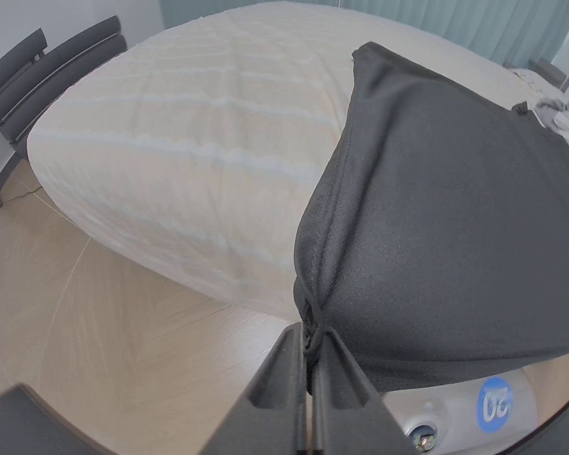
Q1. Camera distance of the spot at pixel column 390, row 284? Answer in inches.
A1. Roughly 4.7 in.

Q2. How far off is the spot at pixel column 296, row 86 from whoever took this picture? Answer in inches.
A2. I'd estimate 8.6 in.

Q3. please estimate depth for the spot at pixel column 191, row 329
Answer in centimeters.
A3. It's about 48.1 cm away.

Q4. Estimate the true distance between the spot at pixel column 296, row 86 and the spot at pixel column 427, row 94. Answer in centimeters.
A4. 17.0 cm or so.

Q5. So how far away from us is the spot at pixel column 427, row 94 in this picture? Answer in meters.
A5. Roughly 0.199 m from the viewpoint.

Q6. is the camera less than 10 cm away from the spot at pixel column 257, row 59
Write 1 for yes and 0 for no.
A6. 0

